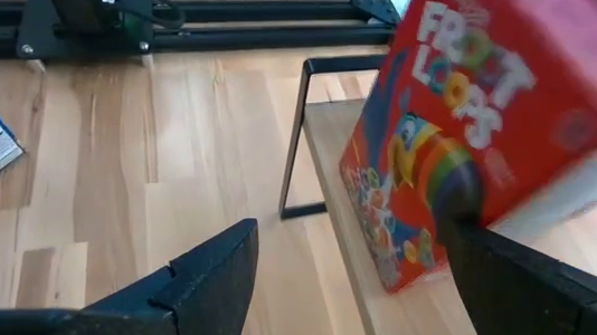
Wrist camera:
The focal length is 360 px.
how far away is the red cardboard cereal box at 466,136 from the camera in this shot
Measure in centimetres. The red cardboard cereal box at 466,136 sits about 10.0 centimetres away.
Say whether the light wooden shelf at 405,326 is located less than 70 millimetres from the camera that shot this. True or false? False.
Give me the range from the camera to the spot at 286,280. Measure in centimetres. 30.6 centimetres or so.
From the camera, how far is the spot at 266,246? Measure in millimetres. Around 320 millimetres.
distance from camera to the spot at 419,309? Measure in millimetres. The depth is 157 millimetres.
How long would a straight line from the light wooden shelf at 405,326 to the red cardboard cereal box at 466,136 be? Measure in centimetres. Estimated: 9.4 centimetres.
